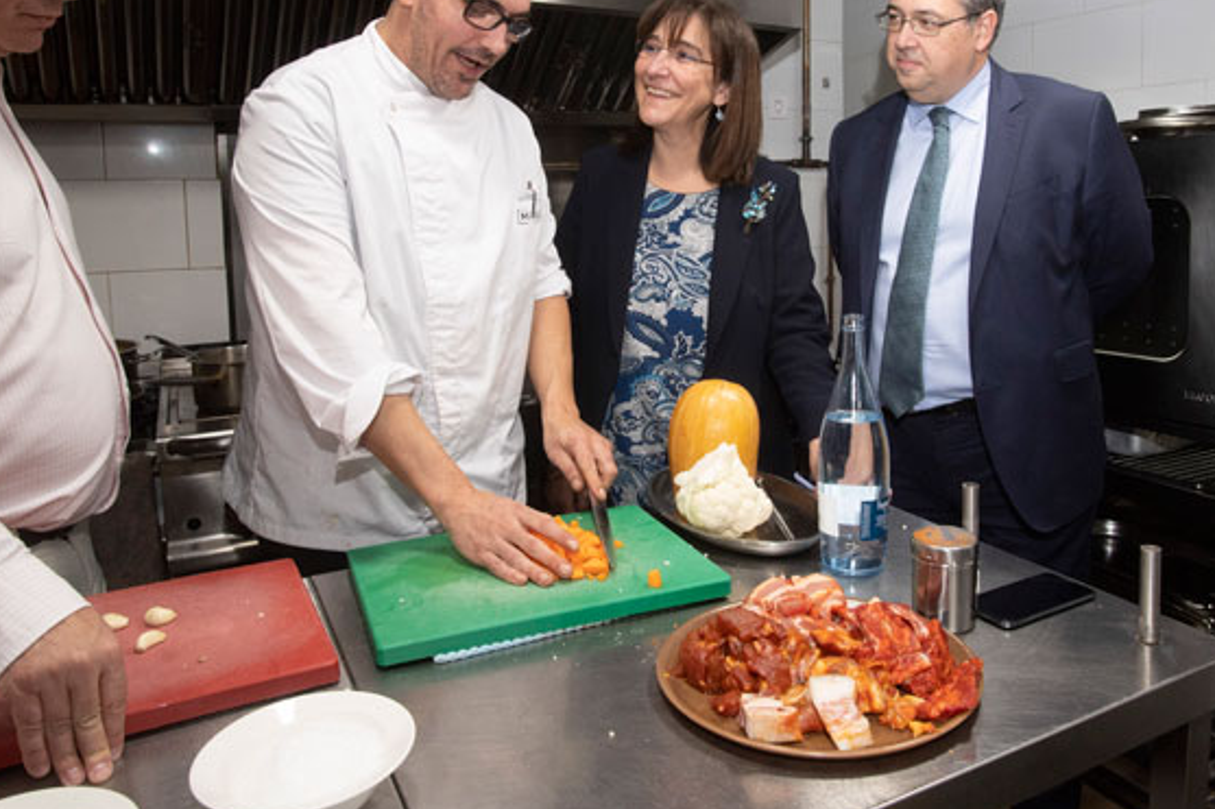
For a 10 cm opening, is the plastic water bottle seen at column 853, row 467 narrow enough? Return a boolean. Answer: True
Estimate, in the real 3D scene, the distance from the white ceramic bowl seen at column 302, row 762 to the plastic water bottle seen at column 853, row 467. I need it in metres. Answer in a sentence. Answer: The direct distance between the white ceramic bowl seen at column 302, row 762 and the plastic water bottle seen at column 853, row 467 works out to 0.758 m.
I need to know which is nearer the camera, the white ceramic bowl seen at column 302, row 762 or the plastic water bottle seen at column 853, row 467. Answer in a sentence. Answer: Comparing the white ceramic bowl seen at column 302, row 762 and the plastic water bottle seen at column 853, row 467, the smaller distance from the camera belongs to the white ceramic bowl.
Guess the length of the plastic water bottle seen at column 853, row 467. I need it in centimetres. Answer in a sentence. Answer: From one end to the other, the plastic water bottle seen at column 853, row 467 is roughly 31.9 cm.
